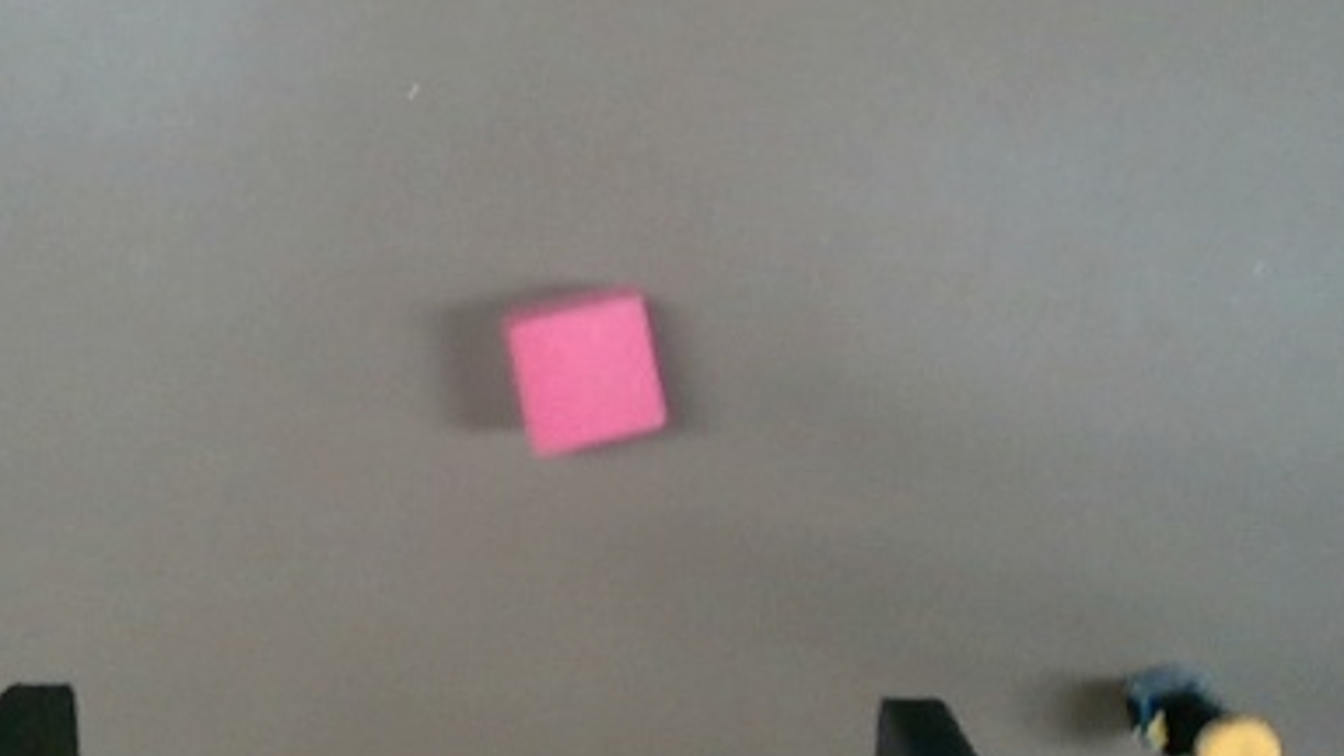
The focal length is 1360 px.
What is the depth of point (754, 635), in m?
0.671
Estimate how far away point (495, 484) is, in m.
0.654
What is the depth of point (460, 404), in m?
0.650
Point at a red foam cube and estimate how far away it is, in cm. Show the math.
Pixel: (589, 376)
Endpoints: (572, 300), (600, 441)
Size in the image = √((600 − 572)² + (441 − 300)²) = 144 px
Physical size ≈ 6.3 cm
Distance = focal length × physical size ÷ size in the image = 1360 × 6.3 ÷ 144 = 59.5 cm
